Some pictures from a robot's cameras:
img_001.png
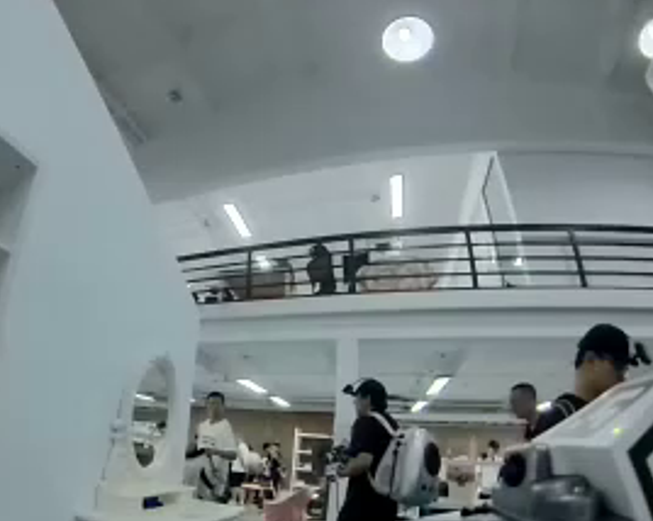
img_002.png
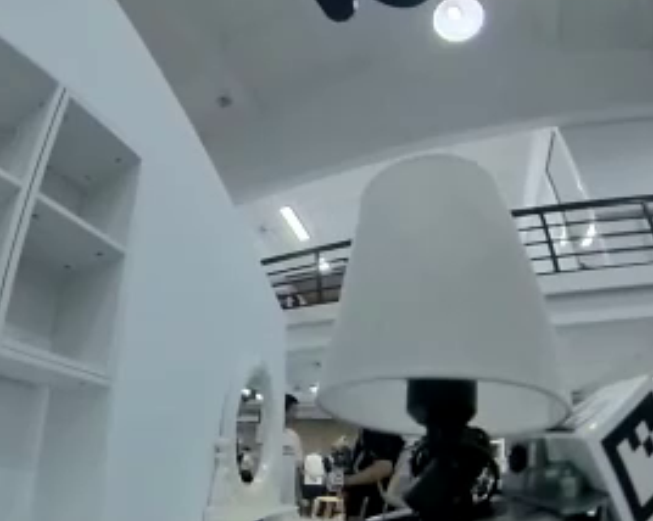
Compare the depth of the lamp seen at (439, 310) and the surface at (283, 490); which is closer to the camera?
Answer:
The lamp seen at (439, 310).
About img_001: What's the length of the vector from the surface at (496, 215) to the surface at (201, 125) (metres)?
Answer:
5.01 meters.
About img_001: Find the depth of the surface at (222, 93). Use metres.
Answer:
5.31 meters.
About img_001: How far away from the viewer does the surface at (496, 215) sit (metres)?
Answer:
6.74 meters.
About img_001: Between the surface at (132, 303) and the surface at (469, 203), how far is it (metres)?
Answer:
6.64 meters.
